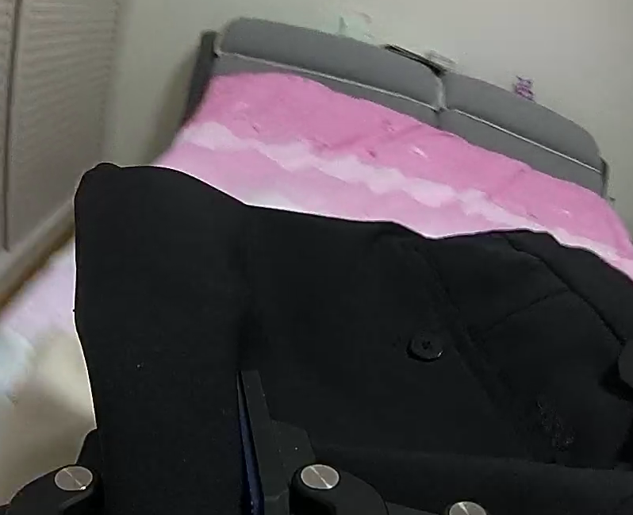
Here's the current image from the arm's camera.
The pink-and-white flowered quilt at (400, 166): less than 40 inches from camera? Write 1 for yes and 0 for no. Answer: 0
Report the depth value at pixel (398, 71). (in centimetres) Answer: Maybe 188.0 centimetres.
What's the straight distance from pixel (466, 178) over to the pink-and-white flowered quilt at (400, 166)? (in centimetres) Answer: It comes to 22.5 centimetres.
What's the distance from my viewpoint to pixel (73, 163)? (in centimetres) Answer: I'd estimate 181.7 centimetres.
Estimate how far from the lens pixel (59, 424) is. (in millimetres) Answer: Maybe 325 millimetres.
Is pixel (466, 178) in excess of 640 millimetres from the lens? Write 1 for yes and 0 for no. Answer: 1
